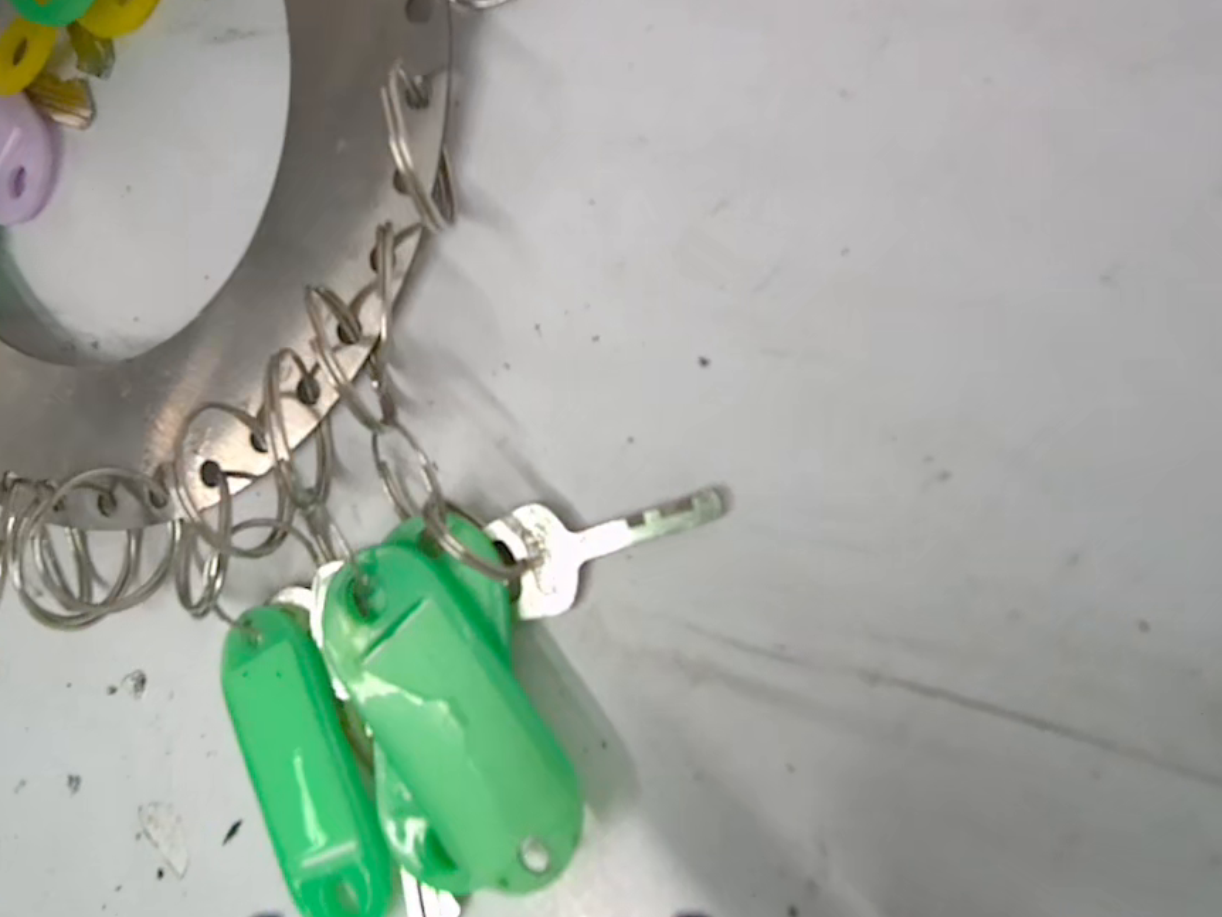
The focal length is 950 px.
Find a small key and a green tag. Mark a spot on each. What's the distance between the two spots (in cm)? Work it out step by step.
Small key: at (549, 544), depth: about 13.2 cm
Green tag: at (322, 822), depth: about 13.9 cm
Difference in the image plane: about 5.0 cm
Depth difference = 13.9 - 13.2 = 0.7 cm
Total distance = sqrt(difference in the image plane^2 + depth difference^2) = sqrt(5.0^2 + 0.7^2) = 5.0 cm
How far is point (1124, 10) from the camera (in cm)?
10.4
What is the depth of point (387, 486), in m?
0.145
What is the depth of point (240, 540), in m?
0.158
